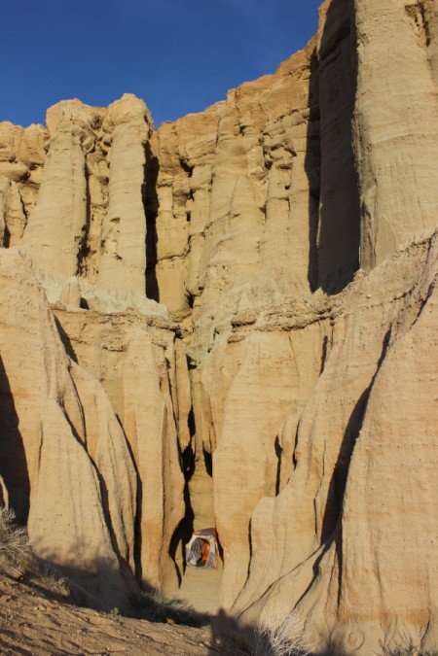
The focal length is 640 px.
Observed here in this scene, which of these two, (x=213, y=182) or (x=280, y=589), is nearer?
(x=280, y=589)

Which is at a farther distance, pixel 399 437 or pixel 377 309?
pixel 377 309

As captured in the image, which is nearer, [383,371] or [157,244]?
[383,371]

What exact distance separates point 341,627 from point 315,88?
19.1m

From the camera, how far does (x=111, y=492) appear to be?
51.8 feet

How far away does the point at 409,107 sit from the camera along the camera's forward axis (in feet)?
53.3

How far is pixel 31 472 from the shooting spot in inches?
573

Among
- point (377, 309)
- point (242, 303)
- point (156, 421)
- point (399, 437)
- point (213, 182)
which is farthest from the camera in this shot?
point (213, 182)

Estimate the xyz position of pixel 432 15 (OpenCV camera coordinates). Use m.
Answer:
(5.50, -8.07, 16.48)

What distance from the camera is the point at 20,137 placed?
29312 millimetres

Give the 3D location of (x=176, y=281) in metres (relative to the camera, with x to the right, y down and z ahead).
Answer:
(-1.95, -2.15, 29.47)

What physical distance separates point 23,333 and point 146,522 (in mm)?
6004

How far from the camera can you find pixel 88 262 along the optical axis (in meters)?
26.2

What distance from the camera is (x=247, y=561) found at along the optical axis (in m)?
16.2

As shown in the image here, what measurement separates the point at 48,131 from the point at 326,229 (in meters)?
15.2

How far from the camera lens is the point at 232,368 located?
62.7ft

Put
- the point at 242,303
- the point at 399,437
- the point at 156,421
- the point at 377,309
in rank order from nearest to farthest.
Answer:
the point at 399,437
the point at 377,309
the point at 156,421
the point at 242,303

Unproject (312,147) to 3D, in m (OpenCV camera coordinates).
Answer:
(3.44, -6.64, 23.47)

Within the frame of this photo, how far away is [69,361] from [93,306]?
216 inches

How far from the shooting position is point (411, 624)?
33.7ft

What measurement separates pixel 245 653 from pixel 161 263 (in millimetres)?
22435

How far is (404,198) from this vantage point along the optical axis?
1555cm

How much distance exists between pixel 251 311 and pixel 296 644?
1046 cm
